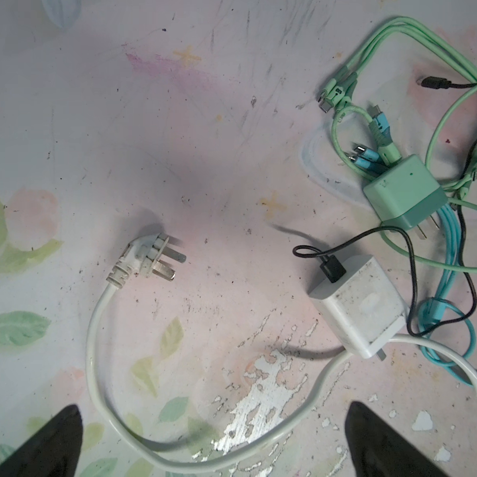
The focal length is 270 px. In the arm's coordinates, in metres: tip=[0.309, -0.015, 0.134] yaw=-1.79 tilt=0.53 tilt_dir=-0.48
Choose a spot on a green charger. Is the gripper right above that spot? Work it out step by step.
Green charger: pixel (404, 193)
Spot straight below the gripper: (186, 334)
Gap right in the picture ≈ 0.175 m
Gap up in the picture ≈ 0.107 m
Picture right, in the arm's axes = (cos(yaw), sin(yaw)) = (cos(-1.79), sin(-1.79)) = (-0.217, -0.976)
Picture up, in the arm's axes = (-sin(yaw), cos(yaw)) = (0.976, -0.217)
Move = gap right · picture right + gap up · picture up = 0.175 · (-0.217, -0.976) + 0.107 · (0.976, -0.217) = (0.066, -0.194) m
New position = tip + move = (0.309, -0.015) + (0.066, -0.194) = (0.375, -0.209) m
Length of the move = √(0.066² + (-0.194)²) = 0.205 m
Lined up (within 0.02 m)? 0.205 ≥ 0.02, so no
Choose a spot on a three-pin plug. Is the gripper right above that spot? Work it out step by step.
Three-pin plug: pixel (149, 260)
Spot straight below the gripper: (186, 334)
Gap right in the picture ≈ -0.029 m
Gap up in the picture ≈ 0.056 m
Picture right, in the arm's axes = (cos(yaw), sin(yaw)) = (cos(-1.79), sin(-1.79)) = (-0.217, -0.976)
Picture up, in the arm's axes = (-sin(yaw), cos(yaw)) = (0.976, -0.217)
Move = gap right · picture right + gap up · picture up = -0.029 · (-0.217, -0.976) + 0.056 · (0.976, -0.217) = (0.061, 0.016) m
New position = tip + move = (0.309, -0.015) + (0.061, 0.016) = (0.370, 0.001) m
Length of the move = √(0.061² + 0.016²) = 0.063 m
Lined up (within 0.02 m)? 0.063 ≥ 0.02, so no
